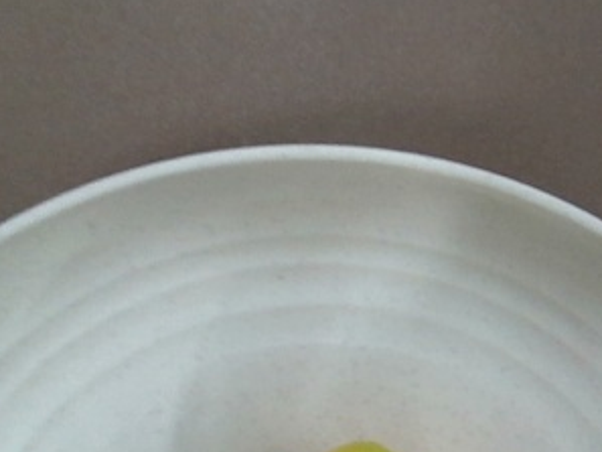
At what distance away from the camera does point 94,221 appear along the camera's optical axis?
0.470 feet

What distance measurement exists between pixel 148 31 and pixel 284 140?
3.6 cm

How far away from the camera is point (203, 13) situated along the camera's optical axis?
0.176 metres

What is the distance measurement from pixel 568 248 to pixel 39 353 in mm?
103

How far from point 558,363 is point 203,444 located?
76mm

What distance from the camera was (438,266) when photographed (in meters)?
0.151

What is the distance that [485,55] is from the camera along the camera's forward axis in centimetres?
17.2

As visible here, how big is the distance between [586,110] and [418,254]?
55mm

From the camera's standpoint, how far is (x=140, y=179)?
13.8cm

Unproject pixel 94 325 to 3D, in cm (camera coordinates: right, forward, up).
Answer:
(-4.0, 15.9, -2.0)

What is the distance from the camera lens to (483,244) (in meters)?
0.145

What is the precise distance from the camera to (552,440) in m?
0.157

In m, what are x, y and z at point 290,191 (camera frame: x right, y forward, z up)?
(-0.001, 0.144, 0.006)

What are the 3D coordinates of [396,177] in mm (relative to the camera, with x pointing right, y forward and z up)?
(17, 138, 8)

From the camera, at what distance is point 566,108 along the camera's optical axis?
0.560 ft

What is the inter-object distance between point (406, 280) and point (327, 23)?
5.9cm

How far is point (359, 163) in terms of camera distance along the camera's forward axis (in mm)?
137

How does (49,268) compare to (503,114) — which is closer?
(49,268)

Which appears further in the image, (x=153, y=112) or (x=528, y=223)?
(x=153, y=112)

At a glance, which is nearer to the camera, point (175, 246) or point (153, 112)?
point (175, 246)
